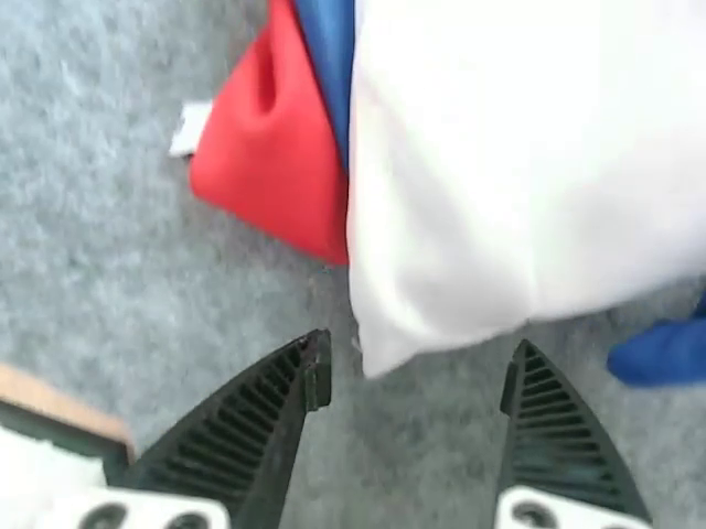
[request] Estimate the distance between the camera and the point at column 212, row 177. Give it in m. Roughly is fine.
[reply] 0.12
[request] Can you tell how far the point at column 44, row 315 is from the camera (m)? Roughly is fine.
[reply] 0.14
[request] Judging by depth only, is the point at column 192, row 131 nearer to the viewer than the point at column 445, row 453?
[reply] yes
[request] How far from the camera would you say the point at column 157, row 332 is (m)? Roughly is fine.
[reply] 0.15
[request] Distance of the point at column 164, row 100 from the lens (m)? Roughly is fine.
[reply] 0.14
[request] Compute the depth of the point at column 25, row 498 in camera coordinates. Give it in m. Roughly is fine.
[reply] 0.15
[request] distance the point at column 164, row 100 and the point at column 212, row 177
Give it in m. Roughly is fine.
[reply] 0.03
